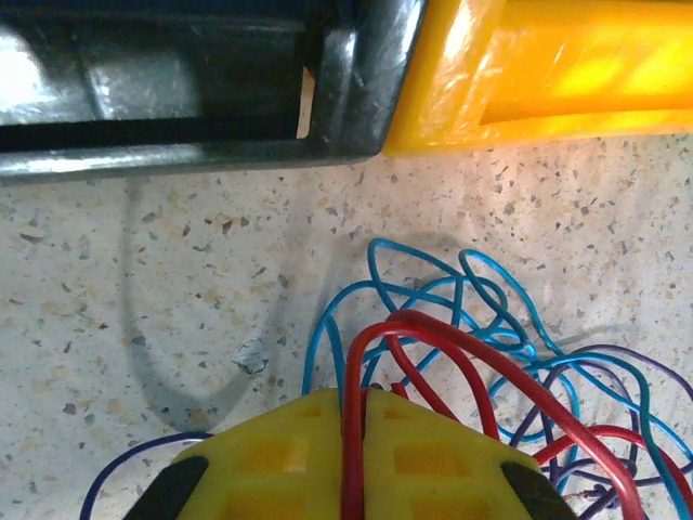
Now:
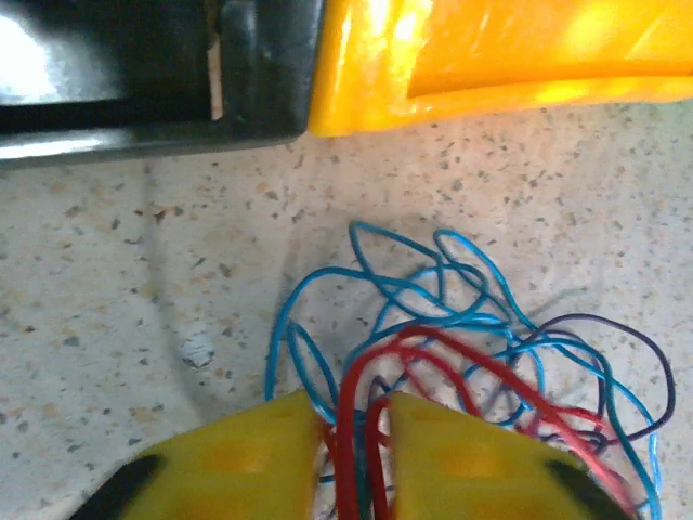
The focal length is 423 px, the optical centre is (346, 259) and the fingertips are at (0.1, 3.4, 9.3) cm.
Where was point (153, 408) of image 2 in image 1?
[208, 411]
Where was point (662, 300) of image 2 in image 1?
out of view
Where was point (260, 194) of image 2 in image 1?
[321, 209]
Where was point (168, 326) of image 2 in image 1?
[227, 331]
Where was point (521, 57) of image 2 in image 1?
[587, 89]
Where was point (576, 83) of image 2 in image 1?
[639, 114]
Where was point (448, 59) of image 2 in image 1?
[521, 88]
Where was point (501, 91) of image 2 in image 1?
[566, 120]
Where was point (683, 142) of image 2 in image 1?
out of view
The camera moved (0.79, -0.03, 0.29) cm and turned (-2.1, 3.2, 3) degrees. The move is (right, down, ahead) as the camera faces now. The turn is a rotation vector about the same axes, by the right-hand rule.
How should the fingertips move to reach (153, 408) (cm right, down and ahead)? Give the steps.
In image 1: (208, 411)
Lens distortion: small
With the camera's turn undone = (208, 411) rotated by (2.1, -3.2, -3) degrees = (191, 404)
Shift in x = 191 - 153 = 38 px
Pixels from centre = 191 - 346 = -155 px
Depth = (focal length × move right - pixels from centre × move ahead) / shift = (423 × 0.79 - (-155) × 0.29) / 38 = (334.17 - (-44.95)) / 38 = 379.12 / 38 = 10.0 cm
Right of the camera = (x - centre x) × depth / focal length = (153 - 346) × 10.0 / 423 = -4.6 cm
Down from the camera = (y - centre y) × depth / focal length = (408 - 259) × 10.0 / 423 = 3.5 cm
From the fingertips = (right, down, depth) - fingertips = (-4.6, 3.5, 10.0) - (0.1, 3.4, 9.3) = (-4.7, 0.1, 0.7) cm
If I closed now, would that point be between the fingertips? maybe
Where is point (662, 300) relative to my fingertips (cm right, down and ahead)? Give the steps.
In image 1: out of view, so can't triangulate
Depth by eye ≈ 16.1 cm
Right of the camera ≈ 12.2 cm
Down from the camera ≈ 1.6 cm
From the fingertips = (right, down, depth) - fingertips = (12.2, 1.6, 16.1) - (0.1, 3.4, 9.3) = (12.1, -1.8, 6.8) cm
If I closed now, would that point be between the fingertips? no
